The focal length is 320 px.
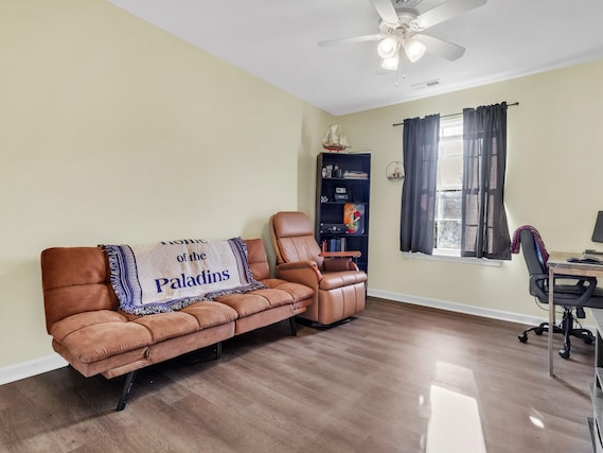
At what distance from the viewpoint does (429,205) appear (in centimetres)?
396

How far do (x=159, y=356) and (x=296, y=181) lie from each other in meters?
2.81

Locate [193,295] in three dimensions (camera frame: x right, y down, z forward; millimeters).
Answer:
(-865, 552, 2569)

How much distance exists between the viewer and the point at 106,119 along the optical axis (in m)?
2.43

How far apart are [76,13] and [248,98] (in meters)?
1.62

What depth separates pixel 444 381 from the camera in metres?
2.16

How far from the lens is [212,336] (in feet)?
7.26

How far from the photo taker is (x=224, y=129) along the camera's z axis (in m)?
3.28

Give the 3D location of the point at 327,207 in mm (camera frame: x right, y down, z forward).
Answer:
(371, -266, 4481)

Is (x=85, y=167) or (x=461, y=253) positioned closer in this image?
(x=85, y=167)

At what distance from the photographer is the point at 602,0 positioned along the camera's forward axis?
7.30 feet

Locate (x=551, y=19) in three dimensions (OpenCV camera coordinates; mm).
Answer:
(1910, -1578, 2452)

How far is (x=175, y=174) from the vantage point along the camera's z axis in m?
2.88

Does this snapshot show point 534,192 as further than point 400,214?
No

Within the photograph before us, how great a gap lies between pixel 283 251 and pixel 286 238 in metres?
0.19

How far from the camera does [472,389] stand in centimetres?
205

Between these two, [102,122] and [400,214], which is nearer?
[102,122]

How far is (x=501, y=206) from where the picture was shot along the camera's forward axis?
11.4ft

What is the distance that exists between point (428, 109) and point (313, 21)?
2126 mm

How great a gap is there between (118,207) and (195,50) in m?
1.63

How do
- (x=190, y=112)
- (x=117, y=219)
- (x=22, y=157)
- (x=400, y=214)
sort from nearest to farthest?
(x=22, y=157) → (x=117, y=219) → (x=190, y=112) → (x=400, y=214)

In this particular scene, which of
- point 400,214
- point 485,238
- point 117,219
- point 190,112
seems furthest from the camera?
point 400,214

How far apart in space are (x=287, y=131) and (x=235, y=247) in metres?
1.79
